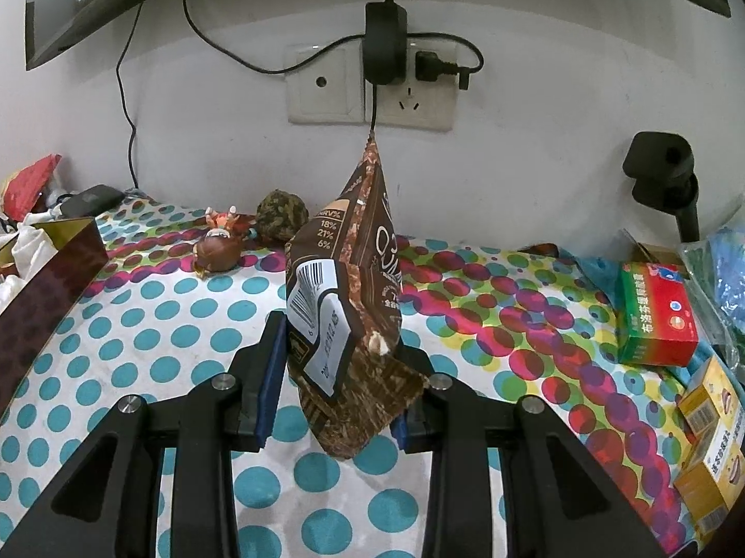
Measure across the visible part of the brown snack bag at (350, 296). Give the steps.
Physical size ~ 3.9 cm
Edge pixels: (287, 309), (399, 286)
Size in the image = sqrt((399 - 287)**2 + (309 - 286)**2) = 114 px
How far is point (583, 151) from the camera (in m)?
0.23
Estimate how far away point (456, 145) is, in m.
0.28
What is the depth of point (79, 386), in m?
0.16
